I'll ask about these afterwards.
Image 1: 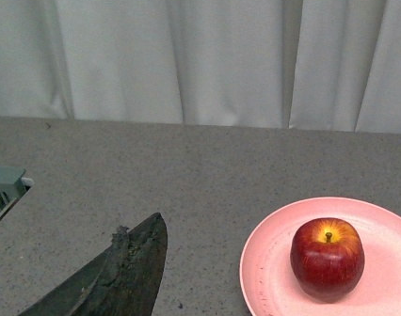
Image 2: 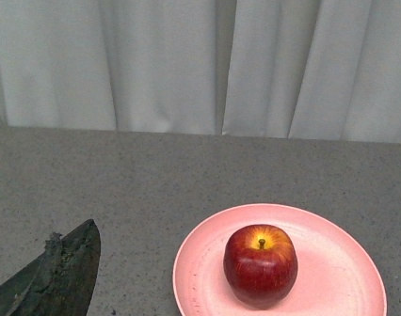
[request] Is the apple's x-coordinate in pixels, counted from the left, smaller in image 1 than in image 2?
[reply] no
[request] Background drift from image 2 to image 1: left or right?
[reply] right
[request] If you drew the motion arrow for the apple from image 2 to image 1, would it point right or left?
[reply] right
